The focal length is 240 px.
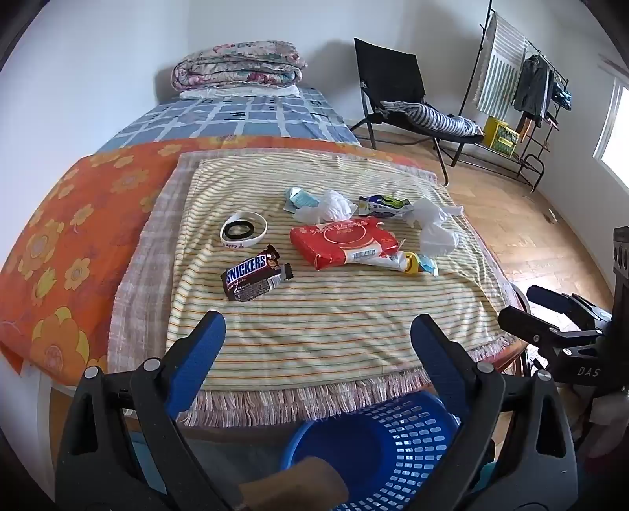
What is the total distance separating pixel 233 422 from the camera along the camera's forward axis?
183 mm

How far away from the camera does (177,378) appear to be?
6.4 cm

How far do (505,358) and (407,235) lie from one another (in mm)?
284

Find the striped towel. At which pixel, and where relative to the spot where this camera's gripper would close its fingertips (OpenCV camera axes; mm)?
(334, 315), offset (23, 43, 146)

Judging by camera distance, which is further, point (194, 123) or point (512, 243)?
point (512, 243)

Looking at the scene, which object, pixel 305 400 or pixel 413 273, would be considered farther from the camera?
pixel 413 273

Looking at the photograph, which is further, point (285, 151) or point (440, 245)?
point (285, 151)

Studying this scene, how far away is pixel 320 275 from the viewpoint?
1.021 ft

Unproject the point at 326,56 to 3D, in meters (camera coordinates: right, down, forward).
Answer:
(0.082, -1.416, 1.383)

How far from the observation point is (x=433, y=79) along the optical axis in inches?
57.76

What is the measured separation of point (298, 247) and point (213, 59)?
1.255 meters

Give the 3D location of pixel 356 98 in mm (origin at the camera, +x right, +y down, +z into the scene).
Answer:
(327, -1187, 1642)

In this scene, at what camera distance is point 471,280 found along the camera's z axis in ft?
1.129

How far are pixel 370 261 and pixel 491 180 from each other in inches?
82.51

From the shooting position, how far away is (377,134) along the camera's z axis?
1.770 metres

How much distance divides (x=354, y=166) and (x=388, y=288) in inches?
13.27

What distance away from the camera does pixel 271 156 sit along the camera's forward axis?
0.498m

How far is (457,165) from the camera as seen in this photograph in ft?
5.456
